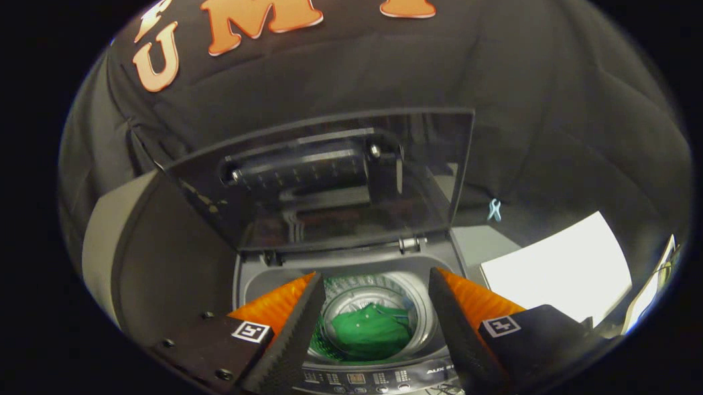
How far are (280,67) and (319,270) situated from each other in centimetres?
65.3

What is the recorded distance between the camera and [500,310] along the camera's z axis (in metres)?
0.08

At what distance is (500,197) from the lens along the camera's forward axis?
97.0 cm

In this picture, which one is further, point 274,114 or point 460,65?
point 274,114

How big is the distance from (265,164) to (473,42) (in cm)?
73.2

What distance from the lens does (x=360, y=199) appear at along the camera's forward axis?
0.885 ft

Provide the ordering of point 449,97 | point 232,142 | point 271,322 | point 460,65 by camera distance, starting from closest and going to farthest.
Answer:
point 271,322 < point 232,142 < point 460,65 < point 449,97

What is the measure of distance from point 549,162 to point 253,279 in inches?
43.26

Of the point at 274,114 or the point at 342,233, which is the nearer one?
the point at 342,233

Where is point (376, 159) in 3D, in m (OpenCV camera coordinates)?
(0.026, -0.046, 0.227)

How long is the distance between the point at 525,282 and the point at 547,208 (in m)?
0.79

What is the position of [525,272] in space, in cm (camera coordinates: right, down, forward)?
(36.1, 18.8, 32.9)

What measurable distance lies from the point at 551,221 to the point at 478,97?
2.762 ft

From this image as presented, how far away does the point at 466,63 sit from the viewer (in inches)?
20.01

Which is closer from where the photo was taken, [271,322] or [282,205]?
[271,322]

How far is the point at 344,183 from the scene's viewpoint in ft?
0.82

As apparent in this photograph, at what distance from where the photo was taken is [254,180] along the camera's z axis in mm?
240

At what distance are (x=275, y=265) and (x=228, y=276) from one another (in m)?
0.11

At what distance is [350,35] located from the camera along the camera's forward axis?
46.4 centimetres

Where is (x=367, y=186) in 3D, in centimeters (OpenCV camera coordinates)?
(1.8, -1.5, 25.4)

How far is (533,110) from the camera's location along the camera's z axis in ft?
1.86

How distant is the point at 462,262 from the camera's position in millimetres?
278

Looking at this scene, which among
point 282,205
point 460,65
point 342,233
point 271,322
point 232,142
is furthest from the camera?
point 460,65
